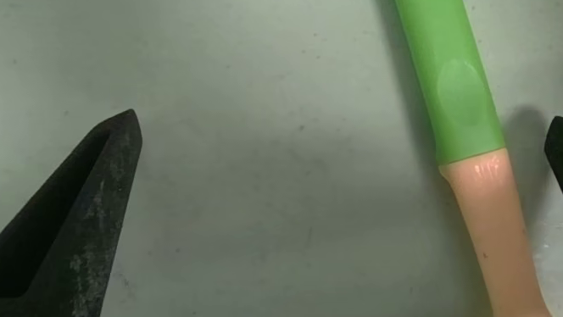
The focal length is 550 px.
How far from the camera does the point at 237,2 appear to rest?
134 mm

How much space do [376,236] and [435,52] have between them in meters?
0.05

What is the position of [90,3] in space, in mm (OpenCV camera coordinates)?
(-47, -38, 136)

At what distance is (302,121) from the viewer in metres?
0.13

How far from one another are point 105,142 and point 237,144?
0.117ft

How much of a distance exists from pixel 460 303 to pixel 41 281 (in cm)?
9.7

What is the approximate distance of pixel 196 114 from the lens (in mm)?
135

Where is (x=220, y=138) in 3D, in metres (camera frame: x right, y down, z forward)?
(-0.015, -0.005, 0.135)

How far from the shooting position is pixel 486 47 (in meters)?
0.13

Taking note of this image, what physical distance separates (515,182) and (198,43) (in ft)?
0.27

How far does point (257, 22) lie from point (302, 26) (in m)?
0.01

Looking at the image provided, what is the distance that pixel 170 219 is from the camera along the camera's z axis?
5.36 inches

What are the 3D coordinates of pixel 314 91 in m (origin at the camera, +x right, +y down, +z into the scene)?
(0.008, -0.016, 0.133)

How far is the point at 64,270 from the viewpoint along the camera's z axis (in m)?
0.08

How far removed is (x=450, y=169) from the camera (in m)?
0.12

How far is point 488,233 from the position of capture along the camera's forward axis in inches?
4.71

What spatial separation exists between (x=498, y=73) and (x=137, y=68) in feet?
0.29

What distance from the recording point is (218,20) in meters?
0.13
